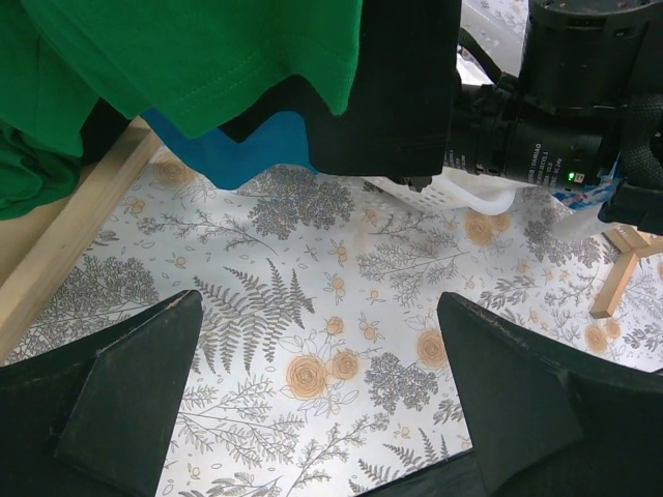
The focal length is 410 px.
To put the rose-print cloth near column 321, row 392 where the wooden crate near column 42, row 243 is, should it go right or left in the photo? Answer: left
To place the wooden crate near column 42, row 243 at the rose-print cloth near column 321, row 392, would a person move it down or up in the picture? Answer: down
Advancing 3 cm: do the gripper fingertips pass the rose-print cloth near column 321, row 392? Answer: Nope
